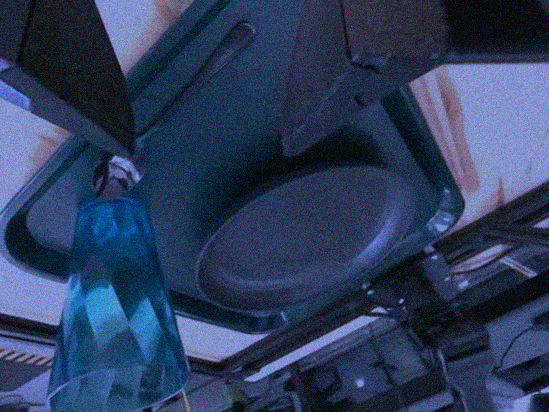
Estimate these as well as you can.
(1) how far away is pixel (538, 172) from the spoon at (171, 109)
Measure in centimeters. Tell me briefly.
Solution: 52.4 cm
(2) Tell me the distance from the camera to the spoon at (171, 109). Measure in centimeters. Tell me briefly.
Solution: Close to 27.7 cm.
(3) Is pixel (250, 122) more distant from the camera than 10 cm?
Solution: yes
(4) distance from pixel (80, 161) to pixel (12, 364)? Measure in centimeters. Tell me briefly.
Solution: About 254.4 cm apart.
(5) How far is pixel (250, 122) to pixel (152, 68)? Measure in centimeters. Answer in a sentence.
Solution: I get 10.1 cm.
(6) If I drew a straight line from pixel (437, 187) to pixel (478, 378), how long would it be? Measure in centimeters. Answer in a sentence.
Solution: It's about 25.6 cm.
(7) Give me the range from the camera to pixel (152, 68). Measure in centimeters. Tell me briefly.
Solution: Roughly 23.6 cm from the viewpoint.
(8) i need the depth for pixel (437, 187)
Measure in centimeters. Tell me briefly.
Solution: Looks like 48.4 cm.
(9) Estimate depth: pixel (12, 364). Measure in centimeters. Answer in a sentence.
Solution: That's 212.1 cm.
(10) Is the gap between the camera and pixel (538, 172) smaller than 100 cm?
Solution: yes
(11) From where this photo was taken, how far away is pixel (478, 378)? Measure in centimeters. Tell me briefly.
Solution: Roughly 50.7 cm from the viewpoint.
